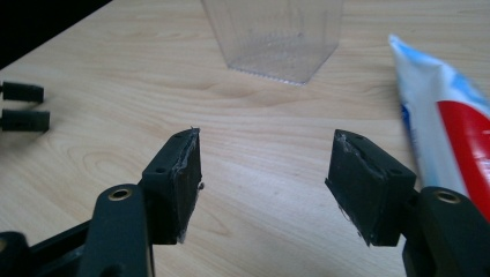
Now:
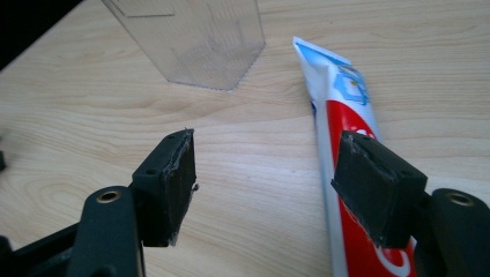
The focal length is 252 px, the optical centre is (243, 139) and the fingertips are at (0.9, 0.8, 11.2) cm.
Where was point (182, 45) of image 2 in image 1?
[255, 32]
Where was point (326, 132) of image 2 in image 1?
[440, 134]
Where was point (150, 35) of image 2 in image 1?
[225, 15]
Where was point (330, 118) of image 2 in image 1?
[447, 119]
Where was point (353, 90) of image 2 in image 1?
[476, 93]
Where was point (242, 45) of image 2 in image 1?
[322, 39]
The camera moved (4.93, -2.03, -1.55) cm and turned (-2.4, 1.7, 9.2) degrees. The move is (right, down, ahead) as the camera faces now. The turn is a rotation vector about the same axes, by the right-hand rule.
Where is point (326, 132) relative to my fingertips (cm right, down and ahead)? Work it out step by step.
Match in image 1: (440, 134)
Lens distortion: small
Corrected for the turn = (440, 134) rotated by (2.4, -1.7, -9.2) degrees = (425, 93)
Shift in x = 425 - 326 = 99 px
Pixels from centre = 425 - 243 = 182 px
Depth = (focal length * move right - pixels from centre * move ahead) / shift = (252 * 4.93 - 182 * (-1.55)) / 99 = (1242.36 - (-282.1)) / 99 = 1524.46 / 99 = 15.4 cm
Right of the camera = (x - centre x) * depth / focal length = (326 - 243) * 15.4 / 252 = 5.1 cm
Down from the camera = (y - centre y) * depth / focal length = (132 - 139) * 15.4 / 252 = -0.4 cm
From the fingertips = (right, down, depth) - fingertips = (5.1, -0.4, 15.4) - (0.9, 0.8, 11.2) = (4.2, -1.2, 4.2) cm
Between the fingers? no
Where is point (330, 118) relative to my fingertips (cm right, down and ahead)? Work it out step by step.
Match in image 1: (447, 119)
Lens distortion: small
Corrected for the turn = (447, 119) rotated by (2.4, -1.7, -9.2) degrees = (430, 78)
Shift in x = 430 - 330 = 100 px
Pixels from centre = 430 - 243 = 187 px
Depth = (focal length * move right - pixels from centre * move ahead) / shift = (252 * 4.93 - 187 * (-1.55)) / 100 = (1242.36 - (-289.85)) / 100 = 1532.21 / 100 = 15.3 cm
Right of the camera = (x - centre x) * depth / focal length = (330 - 243) * 15.3 / 252 = 5.3 cm
Down from the camera = (y - centre y) * depth / focal length = (118 - 139) * 15.3 / 252 = -1.3 cm
From the fingertips = (right, down, depth) - fingertips = (5.3, -1.3, 15.3) - (0.9, 0.8, 11.2) = (4.4, -2.1, 4.1) cm
Between the fingers? no
